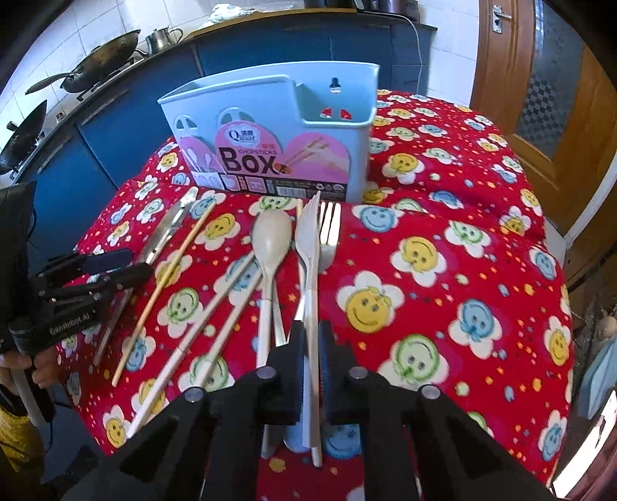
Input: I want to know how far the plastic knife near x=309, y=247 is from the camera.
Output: 14.5cm
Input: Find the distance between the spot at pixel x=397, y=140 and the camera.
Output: 22.8cm
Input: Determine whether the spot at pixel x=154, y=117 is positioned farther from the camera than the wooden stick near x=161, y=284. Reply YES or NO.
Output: YES
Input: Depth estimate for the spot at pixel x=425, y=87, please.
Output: 96.8cm
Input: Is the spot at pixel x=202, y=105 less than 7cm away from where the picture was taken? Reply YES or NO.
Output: NO
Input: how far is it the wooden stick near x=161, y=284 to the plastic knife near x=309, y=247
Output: 12.6cm
